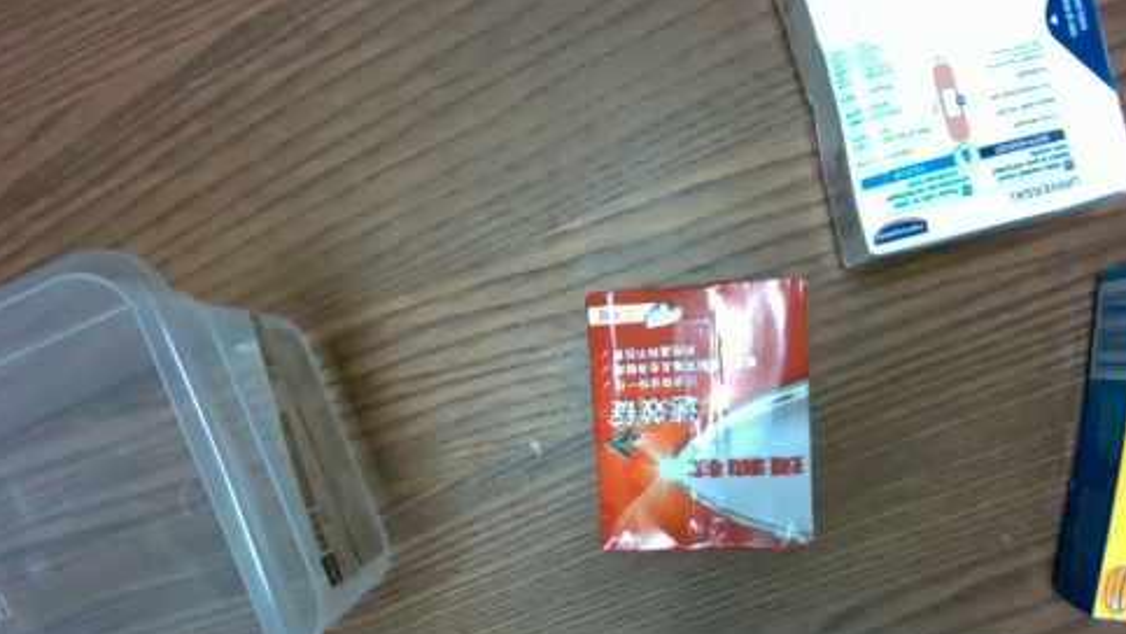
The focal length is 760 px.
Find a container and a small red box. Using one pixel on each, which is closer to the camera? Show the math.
Container: at (110, 506), depth ≈ 31.0 cm
Small red box: at (695, 346), depth ≈ 24.3 cm
Depths: 24.3 < 31.0
Closer: small red box
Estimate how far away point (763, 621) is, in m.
0.278
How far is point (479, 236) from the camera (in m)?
0.281
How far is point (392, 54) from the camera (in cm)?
28.1
